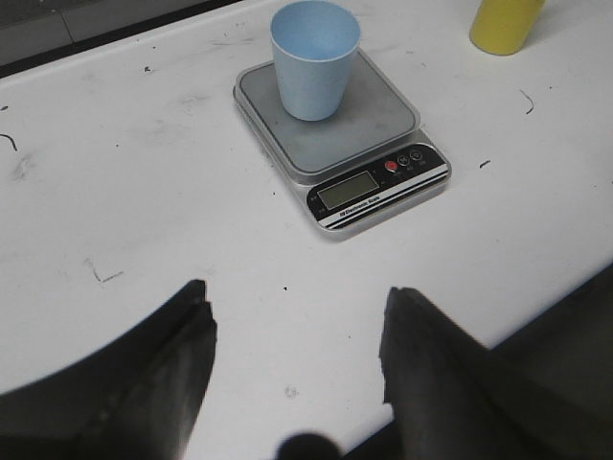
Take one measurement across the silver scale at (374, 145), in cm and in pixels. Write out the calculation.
True size ~ 14.7 cm
Edges: (278, 171), (400, 94)
Size in pixels = sqrt((400 - 278)**2 + (171 - 94)**2) = 144 px
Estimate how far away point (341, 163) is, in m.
0.42
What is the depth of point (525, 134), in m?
0.50
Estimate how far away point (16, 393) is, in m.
0.07
